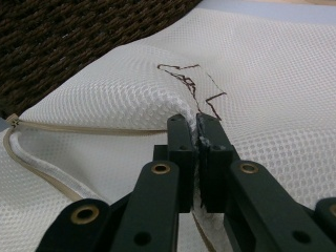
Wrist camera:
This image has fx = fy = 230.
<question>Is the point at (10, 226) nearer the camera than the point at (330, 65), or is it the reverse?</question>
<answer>point at (10, 226)</answer>
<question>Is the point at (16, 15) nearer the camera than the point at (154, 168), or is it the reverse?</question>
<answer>point at (154, 168)</answer>
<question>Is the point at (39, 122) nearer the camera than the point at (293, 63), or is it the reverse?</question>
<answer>point at (39, 122)</answer>
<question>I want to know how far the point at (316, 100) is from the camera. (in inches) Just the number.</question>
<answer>7.4</answer>
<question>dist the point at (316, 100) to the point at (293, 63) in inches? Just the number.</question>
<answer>2.1</answer>
